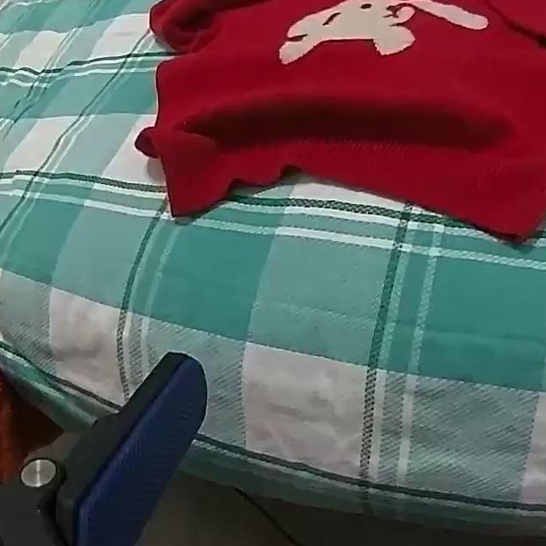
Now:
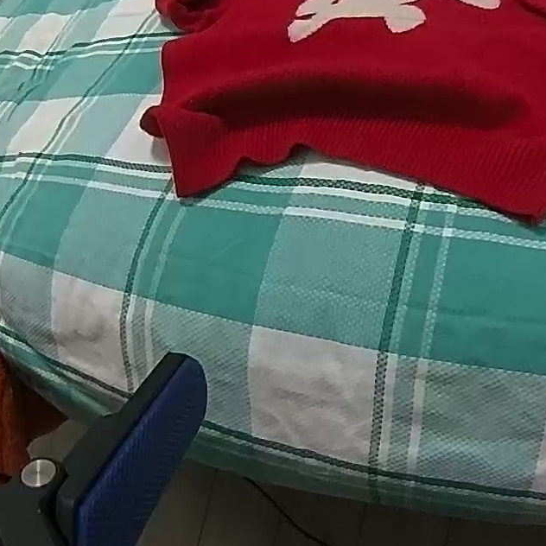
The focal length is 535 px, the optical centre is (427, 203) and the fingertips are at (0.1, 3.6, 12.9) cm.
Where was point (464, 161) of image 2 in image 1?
[451, 181]
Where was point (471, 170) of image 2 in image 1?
[458, 190]
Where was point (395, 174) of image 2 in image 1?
[384, 195]
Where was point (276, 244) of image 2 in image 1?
[269, 262]
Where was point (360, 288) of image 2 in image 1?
[350, 305]
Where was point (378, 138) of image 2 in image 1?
[368, 159]
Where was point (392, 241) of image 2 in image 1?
[381, 260]
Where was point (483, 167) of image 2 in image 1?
[470, 187]
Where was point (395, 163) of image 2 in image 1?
[384, 184]
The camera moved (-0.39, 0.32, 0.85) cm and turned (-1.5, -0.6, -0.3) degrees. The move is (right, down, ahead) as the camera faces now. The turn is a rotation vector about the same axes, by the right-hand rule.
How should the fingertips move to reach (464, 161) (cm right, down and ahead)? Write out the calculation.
In image 1: (451, 181)
Lens distortion: small
With the camera's turn undone = (451, 181) rotated by (1.5, 0.6, 0.3) degrees = (457, 167)
Parallax in x = 457 - 464 = -7 px, too small to triangulate
Estimated depth: about 33.1 cm
Right of the camera = (x - centre x) * depth / focal length = (464 - 427) * 33.1 / 535 = 2.3 cm
Down from the camera = (y - centre y) * depth / focal length = (161 - 203) * 33.1 / 535 = -2.6 cm
From the fingertips = (right, down, depth) - fingertips = (2.3, -2.6, 33.1) - (0.1, 3.6, 12.9) = (2.2, -6.2, 20.2) cm
If I closed now, would that point be between the fingertips? no
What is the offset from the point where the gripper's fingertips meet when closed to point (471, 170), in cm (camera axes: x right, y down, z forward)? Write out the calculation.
In image 1: (458, 190)
Lens distortion: small
With the camera's turn undone = (458, 190) rotated by (1.5, 0.6, 0.3) degrees = (464, 176)
Parallax in x = 464 - 471 = -7 px, too small to triangulate
Estimated depth: about 32.6 cm
Right of the camera = (x - centre x) * depth / focal length = (471 - 427) * 32.6 / 535 = 2.7 cm
Down from the camera = (y - centre y) * depth / focal length = (170 - 203) * 32.6 / 535 = -2.0 cm
From the fingertips = (right, down, depth) - fingertips = (2.7, -2.0, 32.6) - (0.1, 3.6, 12.9) = (2.6, -5.6, 19.7) cm
If I closed now, would that point be between the fingertips? no
